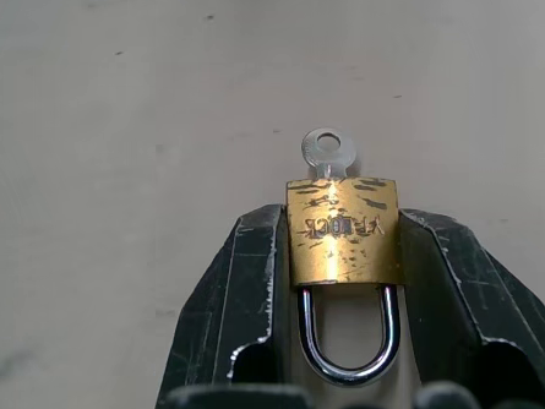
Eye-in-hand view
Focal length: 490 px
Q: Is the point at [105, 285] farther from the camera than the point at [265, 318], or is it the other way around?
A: the point at [105, 285]
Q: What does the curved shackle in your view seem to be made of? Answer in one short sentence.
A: It seems to be made of shiny, silvery metal.
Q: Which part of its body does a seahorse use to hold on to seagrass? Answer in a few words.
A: Its curled tail
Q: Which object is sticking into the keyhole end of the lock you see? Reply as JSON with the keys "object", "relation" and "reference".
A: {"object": "key", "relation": "in", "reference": "padlock"}
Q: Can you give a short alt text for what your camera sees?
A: Padlock with key between dark gripper jaws
